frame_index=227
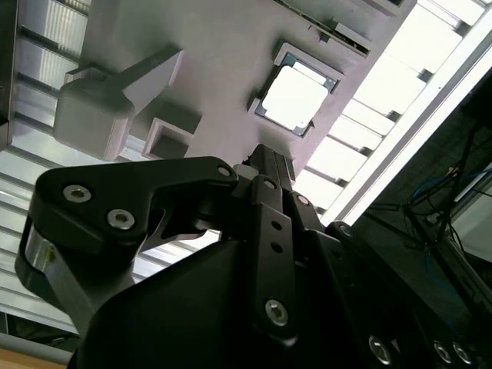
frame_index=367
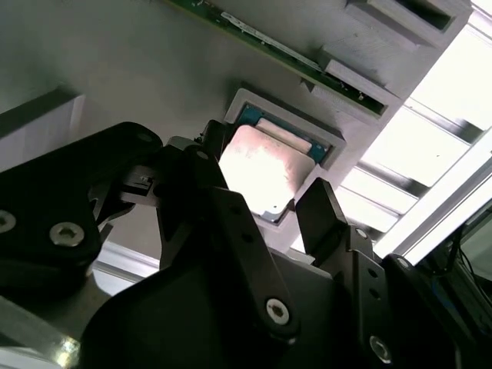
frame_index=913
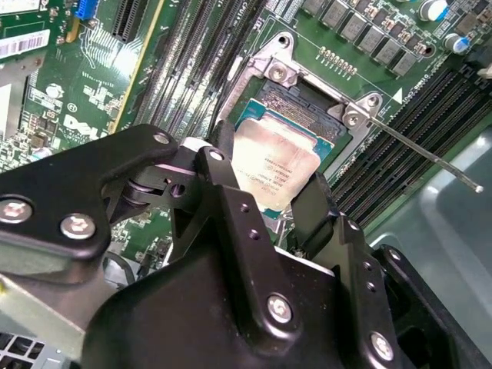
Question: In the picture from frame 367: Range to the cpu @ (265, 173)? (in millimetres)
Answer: The depth is 153 millimeters.

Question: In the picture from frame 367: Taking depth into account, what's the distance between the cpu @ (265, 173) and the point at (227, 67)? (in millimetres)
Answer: About 53 millimeters, straight-line.

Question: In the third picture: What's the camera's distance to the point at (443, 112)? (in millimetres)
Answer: Close to 158 millimeters.

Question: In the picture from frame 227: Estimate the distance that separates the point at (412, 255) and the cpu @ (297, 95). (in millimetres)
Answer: roughly 1493 millimeters

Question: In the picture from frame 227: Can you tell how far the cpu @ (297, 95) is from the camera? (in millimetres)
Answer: It's roughly 244 millimeters from the lens.

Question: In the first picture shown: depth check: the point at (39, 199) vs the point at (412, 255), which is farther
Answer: It's the point at (412, 255).

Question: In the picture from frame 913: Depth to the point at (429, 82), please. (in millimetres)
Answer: It's roughly 153 millimeters from the lens.

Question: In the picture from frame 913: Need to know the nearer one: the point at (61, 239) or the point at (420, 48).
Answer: Looks like the point at (61, 239).

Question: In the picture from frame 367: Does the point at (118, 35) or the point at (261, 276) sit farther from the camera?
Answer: My answer is the point at (118, 35).

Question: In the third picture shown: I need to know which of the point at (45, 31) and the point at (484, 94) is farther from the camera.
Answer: I'd go with the point at (484, 94).

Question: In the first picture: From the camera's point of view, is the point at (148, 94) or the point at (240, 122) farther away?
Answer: The point at (240, 122) is further.

